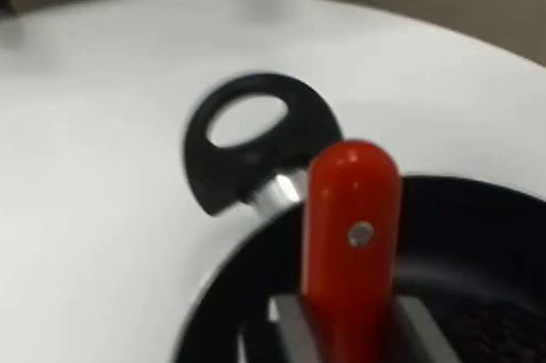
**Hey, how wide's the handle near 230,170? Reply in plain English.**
Looks like 0.077 metres.

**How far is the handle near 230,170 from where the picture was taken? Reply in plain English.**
The handle near 230,170 sits about 0.419 metres away.

